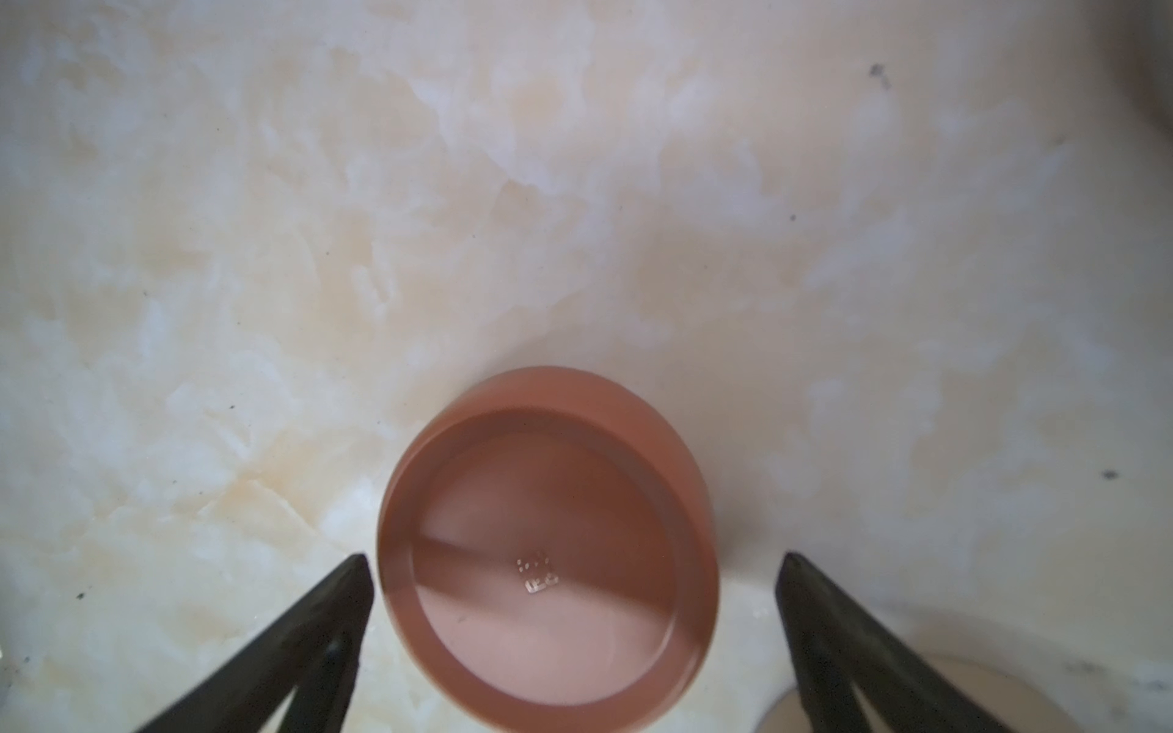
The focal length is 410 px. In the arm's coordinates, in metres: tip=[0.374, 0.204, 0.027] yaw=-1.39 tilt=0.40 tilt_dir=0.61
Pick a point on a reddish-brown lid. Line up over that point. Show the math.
Reddish-brown lid: pixel (547, 556)
Spot straight below the gripper: (575, 585)
Error right in the image ≈ -0.005 m
Error up in the image ≈ 0.009 m
Image right, in the arm's axes = (cos(yaw), sin(yaw)) = (cos(-1.39), sin(-1.39)) = (0.180, -0.984)
Image up, in the arm's axes = (-sin(yaw), cos(yaw)) = (0.984, 0.180)
Move = error right × image right + error up × image up = -0.005 × (0.180, -0.984) + 0.009 × (0.984, 0.180) = (0.008, 0.007) m
Target = tip + move = (0.374, 0.204) + (0.008, 0.007) = (0.382, 0.211) m
Length of the move = √(0.008² + 0.007²) = 0.011 m
Lined up before moving (within 0.02 m)? 0.011 < 0.02, so yes
